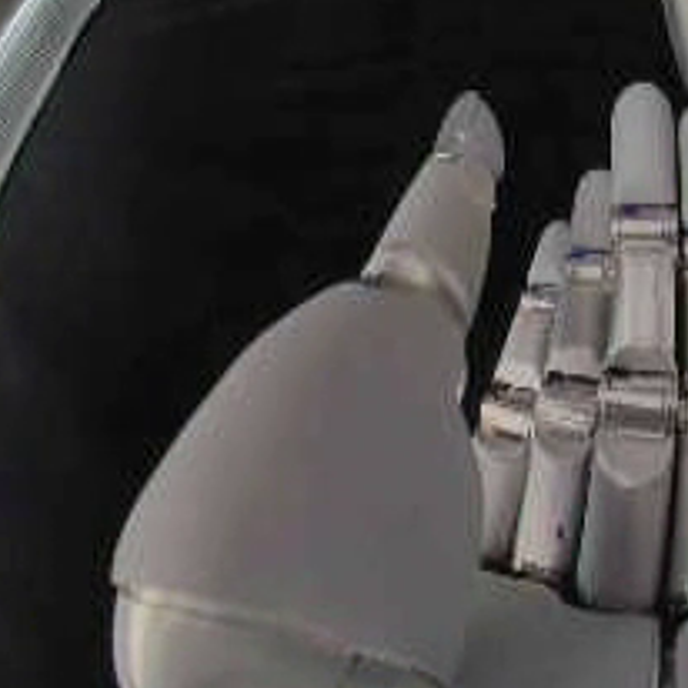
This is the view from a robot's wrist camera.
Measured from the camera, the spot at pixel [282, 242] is 32 in away.
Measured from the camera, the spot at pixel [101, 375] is 34 in away.
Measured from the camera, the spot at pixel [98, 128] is 45 in away.
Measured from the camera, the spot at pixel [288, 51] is 39 in away.
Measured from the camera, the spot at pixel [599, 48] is 29 in away.
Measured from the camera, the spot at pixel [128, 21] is 50 in away.
